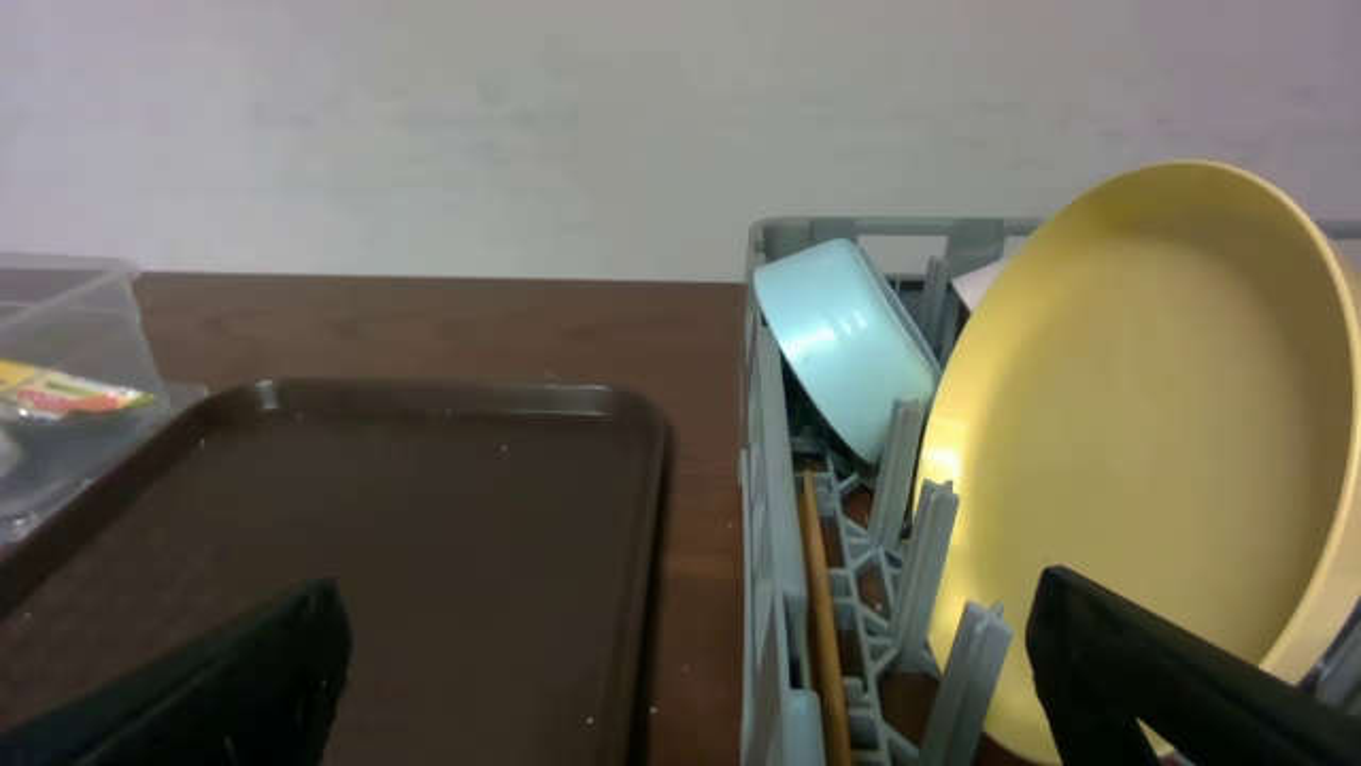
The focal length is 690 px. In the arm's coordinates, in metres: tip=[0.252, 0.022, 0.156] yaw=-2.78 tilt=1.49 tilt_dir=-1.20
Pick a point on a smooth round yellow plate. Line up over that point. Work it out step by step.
Smooth round yellow plate: at (1140, 443)
Where the gripper would land: below the image
Offset right in the image ≈ 0.149 m
Offset up in the image ≈ 0.121 m
Image right, in the arm's axes = (cos(yaw), sin(yaw)) = (cos(-2.78), sin(-2.78)) = (-0.935, -0.354)
Image up, in the arm's axes = (-sin(yaw), cos(yaw)) = (0.354, -0.935)
Move = offset right × image right + offset up × image up = 0.149 × (-0.935, -0.354) + 0.121 × (0.354, -0.935) = (-0.096, -0.166) m
Target = tip + move = (0.252, 0.022) + (-0.096, -0.166) = (0.156, -0.144) m
Length of the move = √((-0.096)² + (-0.166)²) = 0.192 m
Lined up already (within 0.02 m)? 0.192 ≥ 0.02, so no
